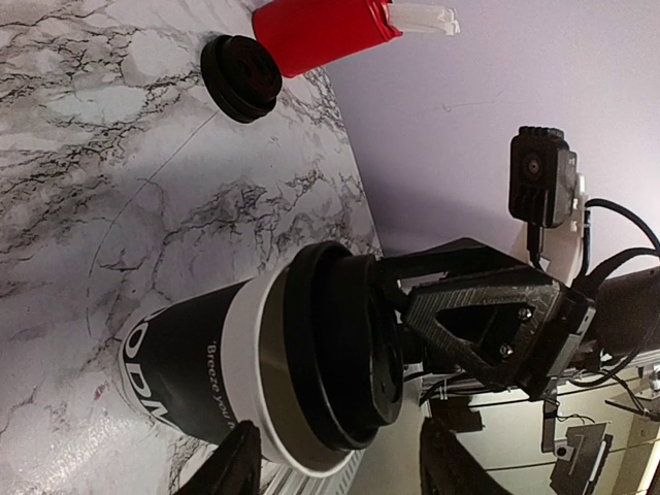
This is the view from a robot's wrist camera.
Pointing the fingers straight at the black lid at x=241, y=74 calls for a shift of 8 centimeters to the left and 12 centimeters up.
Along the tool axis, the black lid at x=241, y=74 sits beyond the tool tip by 24 centimeters.
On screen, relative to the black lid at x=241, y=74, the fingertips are lower.
